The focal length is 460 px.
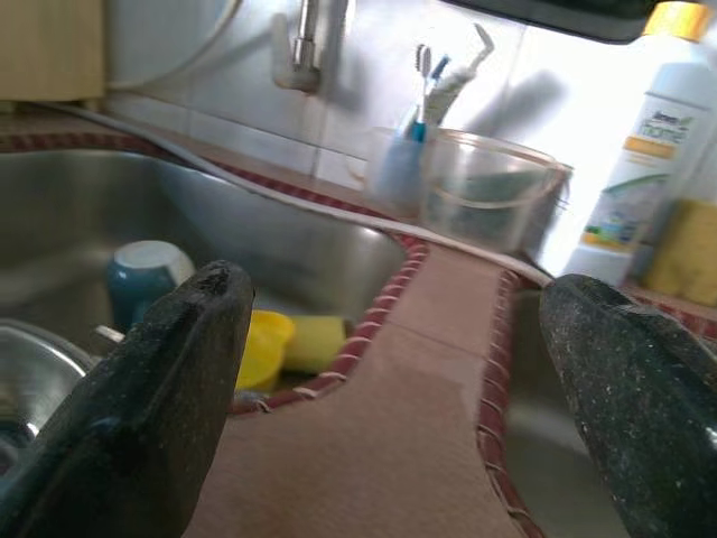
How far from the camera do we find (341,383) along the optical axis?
0.212 metres

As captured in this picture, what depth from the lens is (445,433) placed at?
0.647ft

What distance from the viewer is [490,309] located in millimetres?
320

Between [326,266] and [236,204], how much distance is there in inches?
4.83

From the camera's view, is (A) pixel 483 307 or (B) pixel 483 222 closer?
(A) pixel 483 307

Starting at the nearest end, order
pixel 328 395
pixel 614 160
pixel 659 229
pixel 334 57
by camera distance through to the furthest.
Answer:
pixel 328 395, pixel 614 160, pixel 659 229, pixel 334 57

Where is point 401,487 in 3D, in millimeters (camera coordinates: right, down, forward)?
(15, 82, 166)

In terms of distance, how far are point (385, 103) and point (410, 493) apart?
1.406ft

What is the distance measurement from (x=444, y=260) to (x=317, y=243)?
146mm

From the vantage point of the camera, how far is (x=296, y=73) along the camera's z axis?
46.2 centimetres

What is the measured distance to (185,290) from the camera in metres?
0.081

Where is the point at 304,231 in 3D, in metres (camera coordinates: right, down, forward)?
(-0.059, -0.038, 0.475)

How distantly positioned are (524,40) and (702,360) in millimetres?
458

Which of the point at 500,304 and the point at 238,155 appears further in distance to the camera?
the point at 238,155

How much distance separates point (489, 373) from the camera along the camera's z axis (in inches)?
9.73

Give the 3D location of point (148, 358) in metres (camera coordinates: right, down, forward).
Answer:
(-0.030, 0.013, 0.062)

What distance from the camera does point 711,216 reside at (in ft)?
1.335

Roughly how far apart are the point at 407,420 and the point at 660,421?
0.468 ft

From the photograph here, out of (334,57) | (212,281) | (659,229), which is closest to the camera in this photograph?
(212,281)

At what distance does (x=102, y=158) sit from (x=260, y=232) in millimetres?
201

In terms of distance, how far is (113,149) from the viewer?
1.676 feet

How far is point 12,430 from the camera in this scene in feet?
0.473

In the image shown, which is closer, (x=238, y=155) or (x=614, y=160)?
(x=614, y=160)
